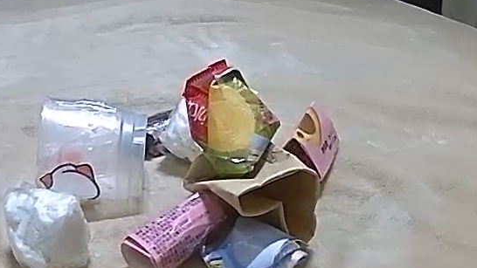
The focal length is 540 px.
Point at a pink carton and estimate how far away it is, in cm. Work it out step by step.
Location: (175, 237)
Endpoints: (158, 216), (191, 257)
Span in the image = sqrt((191 - 158)^2 + (257 - 216)^2) = 53 px
Real span: about 3.1 cm
Depth = focal length * real span / span in the image = 540 * 3.1 / 53 = 31.6 cm
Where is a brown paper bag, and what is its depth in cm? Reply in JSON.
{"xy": [269, 192], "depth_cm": 31.4}
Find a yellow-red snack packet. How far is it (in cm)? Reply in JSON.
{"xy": [230, 127], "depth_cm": 32.3}
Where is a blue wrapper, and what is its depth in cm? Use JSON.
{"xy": [256, 259], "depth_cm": 30.9}
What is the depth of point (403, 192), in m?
0.417
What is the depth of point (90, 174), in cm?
33.5
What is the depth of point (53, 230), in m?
0.287
